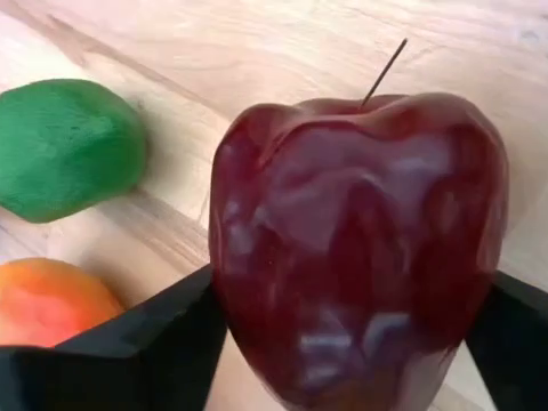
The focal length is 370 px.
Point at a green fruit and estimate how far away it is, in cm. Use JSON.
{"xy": [58, 131], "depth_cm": 11.6}
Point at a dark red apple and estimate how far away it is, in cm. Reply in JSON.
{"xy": [359, 198], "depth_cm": 5.9}
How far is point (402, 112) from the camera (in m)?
0.065
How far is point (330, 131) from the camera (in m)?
0.062
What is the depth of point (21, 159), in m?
0.118
